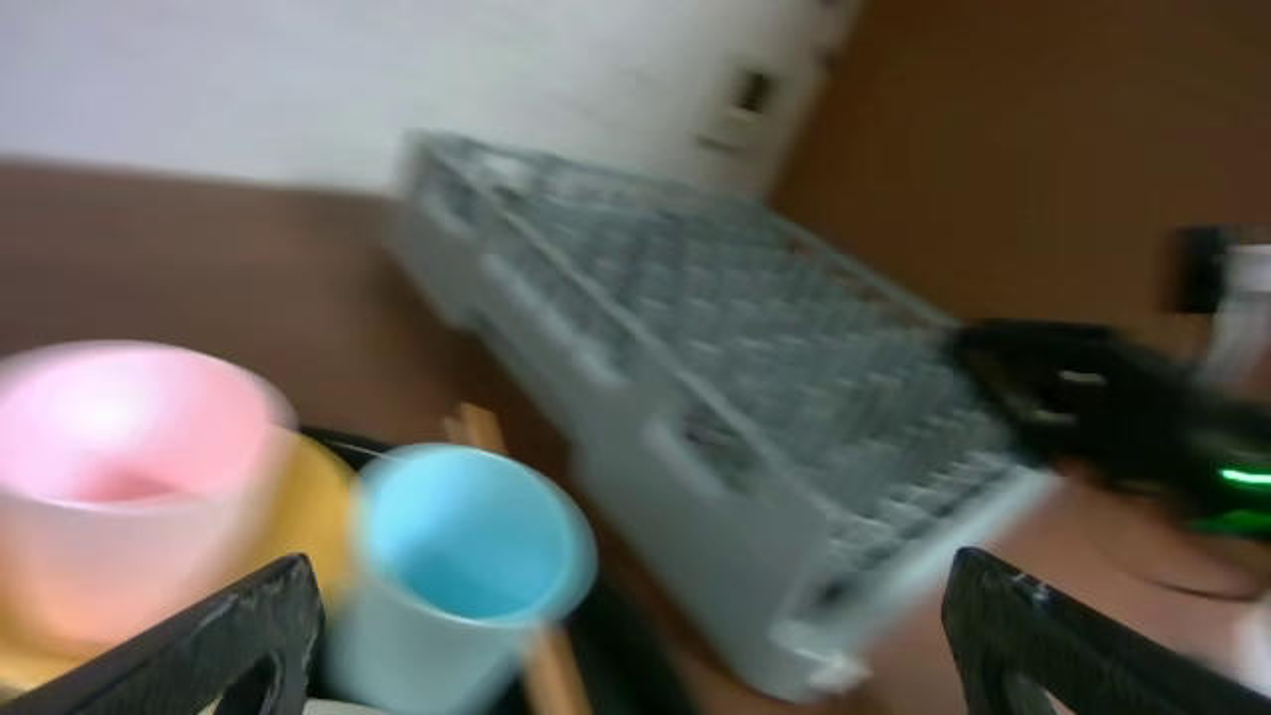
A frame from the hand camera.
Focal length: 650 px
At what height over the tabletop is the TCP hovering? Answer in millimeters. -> I'd estimate 182 mm.
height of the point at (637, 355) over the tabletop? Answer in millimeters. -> Its height is 85 mm.
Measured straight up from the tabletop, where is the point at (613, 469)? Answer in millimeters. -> It's 19 mm up.
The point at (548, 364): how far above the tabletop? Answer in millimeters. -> It's 34 mm up.
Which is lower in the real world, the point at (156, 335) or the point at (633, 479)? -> The point at (156, 335) is lower.
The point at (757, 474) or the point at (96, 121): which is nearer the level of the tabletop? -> The point at (96, 121) is lower.
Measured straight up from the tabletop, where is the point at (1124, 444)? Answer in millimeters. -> It's 172 mm up.
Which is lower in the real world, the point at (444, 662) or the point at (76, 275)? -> It's the point at (76, 275).
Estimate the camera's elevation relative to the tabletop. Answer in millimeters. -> It's 252 mm up.
